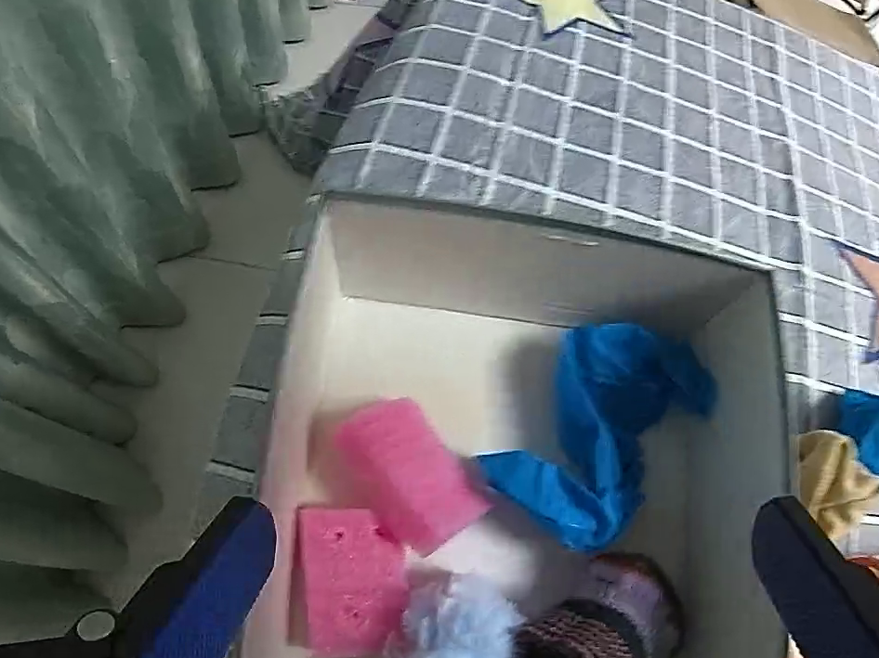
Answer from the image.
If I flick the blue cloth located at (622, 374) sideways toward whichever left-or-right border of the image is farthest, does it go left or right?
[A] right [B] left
[B] left
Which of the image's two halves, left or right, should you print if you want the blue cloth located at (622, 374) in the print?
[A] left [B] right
[B] right
